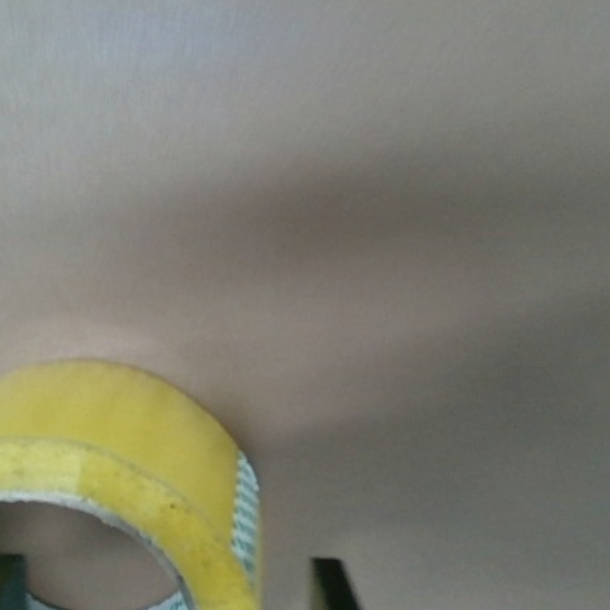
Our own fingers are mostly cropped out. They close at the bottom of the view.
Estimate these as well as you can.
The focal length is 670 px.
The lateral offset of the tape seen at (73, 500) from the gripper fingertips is 21 millimeters left.
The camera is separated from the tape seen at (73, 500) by 149 millimeters.
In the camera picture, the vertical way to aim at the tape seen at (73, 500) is up.
